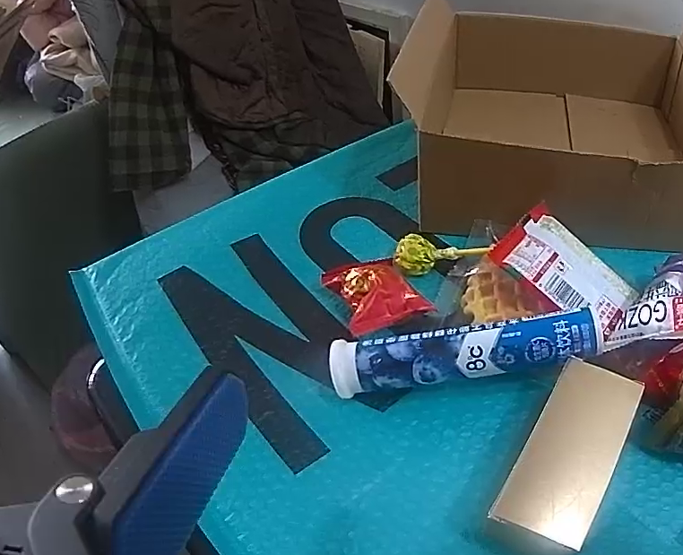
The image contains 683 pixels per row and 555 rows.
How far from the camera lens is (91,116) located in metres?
0.930

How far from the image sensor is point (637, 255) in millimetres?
358

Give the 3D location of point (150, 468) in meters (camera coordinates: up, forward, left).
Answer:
(-0.032, 0.085, 0.033)

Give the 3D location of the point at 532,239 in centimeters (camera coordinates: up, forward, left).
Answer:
(2.1, 31.1, -11.3)

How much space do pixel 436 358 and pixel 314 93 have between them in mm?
769

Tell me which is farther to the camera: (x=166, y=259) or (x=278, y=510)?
(x=166, y=259)

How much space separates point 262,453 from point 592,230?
0.867 feet

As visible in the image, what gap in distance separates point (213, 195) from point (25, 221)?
16.01 inches

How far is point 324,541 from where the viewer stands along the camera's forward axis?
0.833ft

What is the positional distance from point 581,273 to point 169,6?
70.3 cm

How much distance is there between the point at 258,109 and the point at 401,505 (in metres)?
0.747

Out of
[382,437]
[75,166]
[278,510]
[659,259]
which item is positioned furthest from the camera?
[75,166]

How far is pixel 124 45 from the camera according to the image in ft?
2.375

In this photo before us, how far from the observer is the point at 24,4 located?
91.3 cm

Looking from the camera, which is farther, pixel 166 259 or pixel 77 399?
pixel 77 399

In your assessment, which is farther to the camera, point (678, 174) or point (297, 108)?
point (297, 108)

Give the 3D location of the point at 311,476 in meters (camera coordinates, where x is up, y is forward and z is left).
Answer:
(-0.105, 0.281, 0.020)

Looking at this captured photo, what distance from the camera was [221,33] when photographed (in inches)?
31.21

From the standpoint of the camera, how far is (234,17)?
0.800m

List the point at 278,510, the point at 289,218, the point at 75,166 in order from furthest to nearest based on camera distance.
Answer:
the point at 75,166 > the point at 289,218 > the point at 278,510

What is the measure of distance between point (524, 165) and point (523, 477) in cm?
19.6

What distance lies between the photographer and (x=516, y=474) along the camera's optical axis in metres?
0.230

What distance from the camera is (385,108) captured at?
3.727 feet
